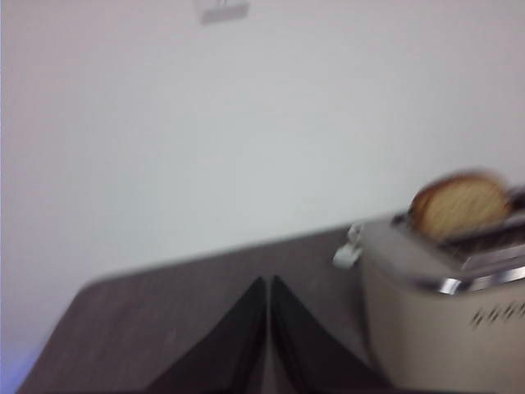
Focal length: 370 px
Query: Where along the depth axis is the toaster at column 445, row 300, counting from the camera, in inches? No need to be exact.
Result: 12 in
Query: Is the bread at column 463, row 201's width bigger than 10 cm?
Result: no
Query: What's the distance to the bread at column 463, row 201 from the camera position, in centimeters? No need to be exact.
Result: 38 cm
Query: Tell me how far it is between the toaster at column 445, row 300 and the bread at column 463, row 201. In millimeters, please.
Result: 134 mm
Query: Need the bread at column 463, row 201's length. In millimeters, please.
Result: 100 mm
